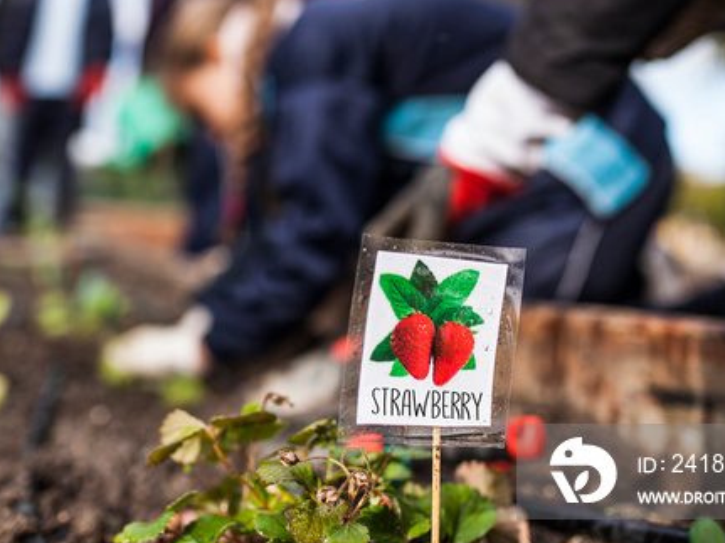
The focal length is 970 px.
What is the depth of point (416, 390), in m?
0.532
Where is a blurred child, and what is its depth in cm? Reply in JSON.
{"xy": [352, 172], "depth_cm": 113.7}
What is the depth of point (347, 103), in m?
1.136
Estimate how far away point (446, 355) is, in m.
0.535
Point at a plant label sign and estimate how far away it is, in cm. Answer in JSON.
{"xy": [431, 342], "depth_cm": 53.4}
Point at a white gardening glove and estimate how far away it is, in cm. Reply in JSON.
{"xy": [503, 128], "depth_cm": 88.1}
